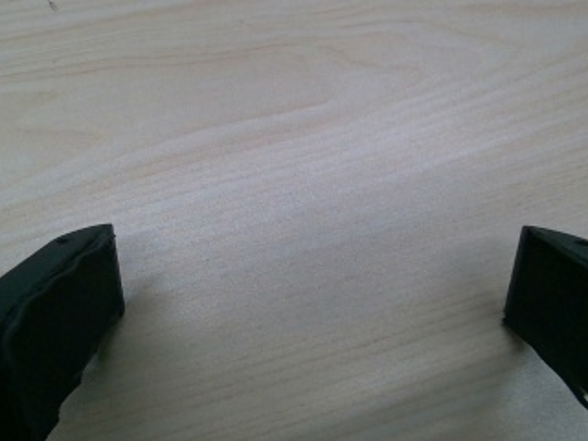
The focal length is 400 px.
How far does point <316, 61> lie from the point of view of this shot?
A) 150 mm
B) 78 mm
A
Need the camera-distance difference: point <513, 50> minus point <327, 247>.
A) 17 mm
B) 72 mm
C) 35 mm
C
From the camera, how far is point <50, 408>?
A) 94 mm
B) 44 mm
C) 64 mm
C
